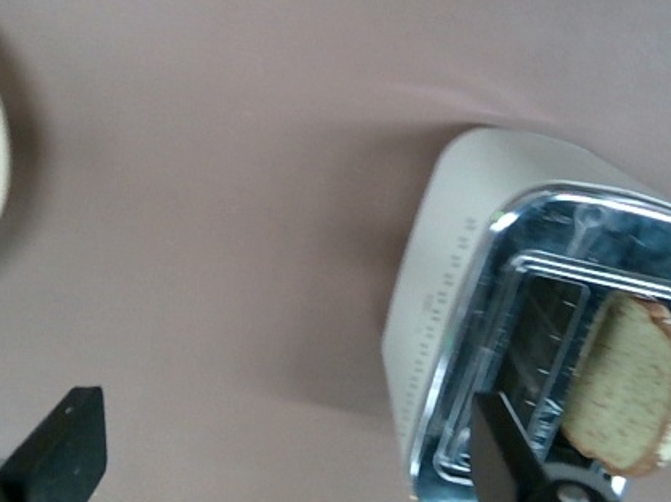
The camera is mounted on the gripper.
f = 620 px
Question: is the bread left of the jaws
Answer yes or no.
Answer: no

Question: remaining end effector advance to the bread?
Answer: 19 cm

